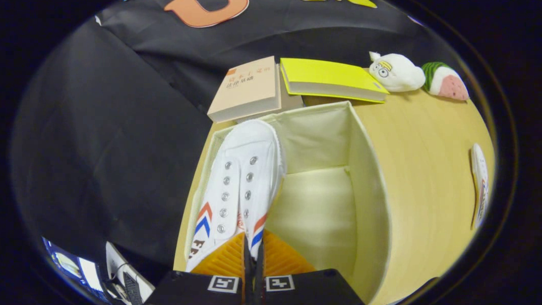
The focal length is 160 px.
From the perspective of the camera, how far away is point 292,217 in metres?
0.284

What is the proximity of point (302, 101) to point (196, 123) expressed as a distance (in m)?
0.632

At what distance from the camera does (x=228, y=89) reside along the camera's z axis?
1.240ft

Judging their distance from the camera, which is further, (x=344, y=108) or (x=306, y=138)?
(x=306, y=138)

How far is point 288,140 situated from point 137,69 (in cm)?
77.2

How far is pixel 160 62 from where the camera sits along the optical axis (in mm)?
507

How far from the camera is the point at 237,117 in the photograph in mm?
337

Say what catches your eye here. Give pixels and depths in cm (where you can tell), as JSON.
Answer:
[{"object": "white canvas shoe", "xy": [242, 180], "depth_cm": 13.8}, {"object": "wooden table", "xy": [427, 145]}, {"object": "open cream storage box", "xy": [366, 180], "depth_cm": 17.5}, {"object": "yellow book", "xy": [329, 78], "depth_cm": 31.9}, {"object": "white plush toy", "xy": [395, 72]}, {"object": "tan book", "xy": [247, 89], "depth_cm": 34.0}]

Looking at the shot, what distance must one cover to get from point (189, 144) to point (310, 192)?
66.2cm

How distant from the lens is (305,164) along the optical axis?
303 millimetres

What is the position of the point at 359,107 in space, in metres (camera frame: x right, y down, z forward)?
(0.239, -0.142, 0.376)

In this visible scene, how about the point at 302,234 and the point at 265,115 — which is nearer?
the point at 302,234

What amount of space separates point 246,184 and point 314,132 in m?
0.131

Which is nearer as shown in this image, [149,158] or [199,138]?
[149,158]

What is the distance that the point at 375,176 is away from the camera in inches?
5.44

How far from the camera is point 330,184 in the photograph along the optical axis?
0.296m

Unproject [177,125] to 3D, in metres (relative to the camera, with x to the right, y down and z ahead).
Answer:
(-0.436, -0.154, 0.678)

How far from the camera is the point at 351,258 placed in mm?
190
